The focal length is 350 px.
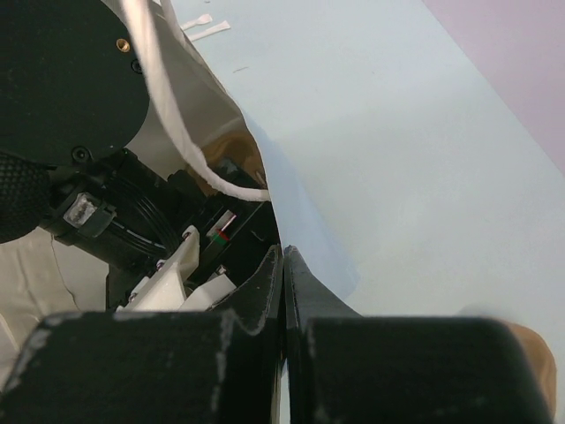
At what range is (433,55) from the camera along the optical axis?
1.938 feet

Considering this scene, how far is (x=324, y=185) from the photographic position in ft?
1.54

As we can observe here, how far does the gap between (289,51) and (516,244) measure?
0.44m

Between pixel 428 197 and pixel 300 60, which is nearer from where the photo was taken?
pixel 428 197

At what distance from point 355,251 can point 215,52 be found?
0.35 meters

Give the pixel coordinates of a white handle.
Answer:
(168,97)

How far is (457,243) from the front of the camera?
47.0 centimetres

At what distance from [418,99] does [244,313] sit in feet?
1.82

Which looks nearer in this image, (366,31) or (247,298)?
(247,298)

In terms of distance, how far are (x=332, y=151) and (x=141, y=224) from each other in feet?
1.15

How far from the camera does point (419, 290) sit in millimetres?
438

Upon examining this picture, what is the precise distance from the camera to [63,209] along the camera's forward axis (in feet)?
0.53

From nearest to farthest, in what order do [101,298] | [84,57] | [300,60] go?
[84,57]
[101,298]
[300,60]

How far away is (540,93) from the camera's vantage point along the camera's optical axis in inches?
20.60

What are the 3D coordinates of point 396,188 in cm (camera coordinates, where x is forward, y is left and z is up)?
(48.6, -15.2, 3.1)

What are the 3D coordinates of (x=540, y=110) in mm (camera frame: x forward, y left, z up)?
(534, -389, 152)

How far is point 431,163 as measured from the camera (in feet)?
1.67

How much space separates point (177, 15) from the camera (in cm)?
53.5
